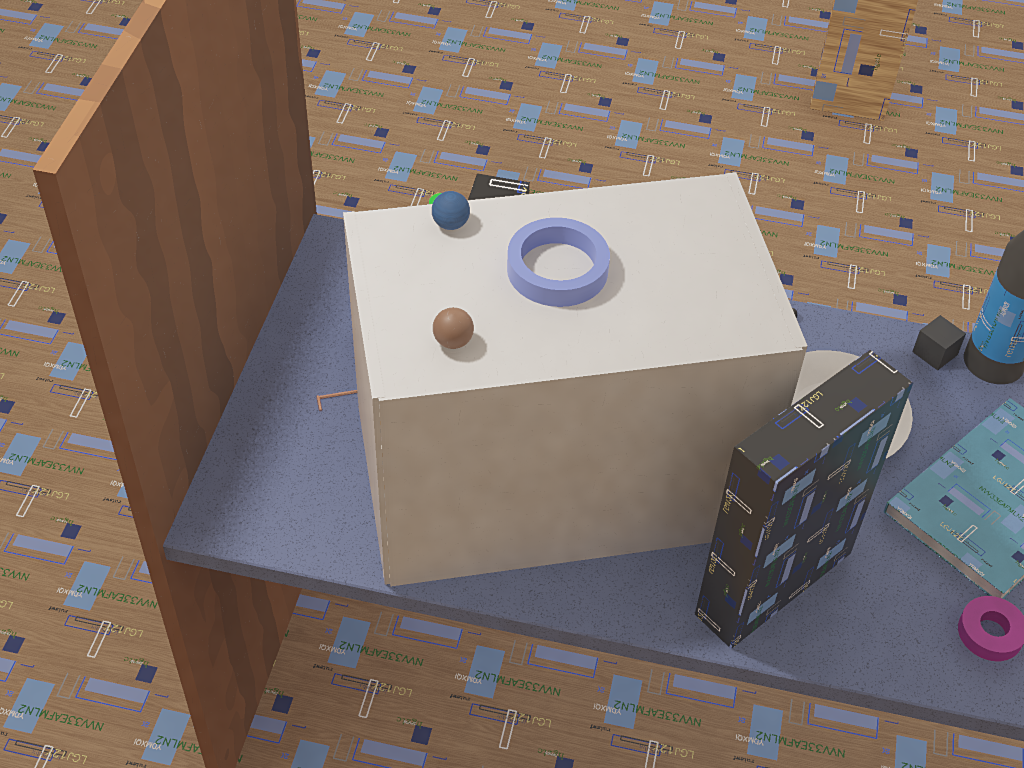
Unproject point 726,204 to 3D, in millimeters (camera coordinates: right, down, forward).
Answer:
(227, -190, 1568)

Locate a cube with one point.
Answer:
(939,342)

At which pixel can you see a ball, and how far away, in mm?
(453, 328), 1397 mm

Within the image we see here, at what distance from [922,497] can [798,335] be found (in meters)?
0.36

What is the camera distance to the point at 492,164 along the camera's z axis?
9.840 feet

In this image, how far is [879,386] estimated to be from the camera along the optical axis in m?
1.44

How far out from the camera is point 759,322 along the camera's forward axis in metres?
1.46

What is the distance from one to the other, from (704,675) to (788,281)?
872 millimetres

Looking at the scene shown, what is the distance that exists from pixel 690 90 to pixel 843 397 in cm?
185.7

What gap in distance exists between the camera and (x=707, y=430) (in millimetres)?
1512

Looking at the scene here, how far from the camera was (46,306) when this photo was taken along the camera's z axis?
8.905 feet

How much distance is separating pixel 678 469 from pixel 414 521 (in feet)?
0.92

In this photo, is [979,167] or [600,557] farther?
[979,167]

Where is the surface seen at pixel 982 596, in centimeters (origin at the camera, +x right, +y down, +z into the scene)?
(51.3, 23.2, 161.9)

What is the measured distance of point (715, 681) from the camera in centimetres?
225.8

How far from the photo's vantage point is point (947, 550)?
1660mm

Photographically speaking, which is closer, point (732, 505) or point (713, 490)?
point (732, 505)

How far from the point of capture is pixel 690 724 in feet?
7.25
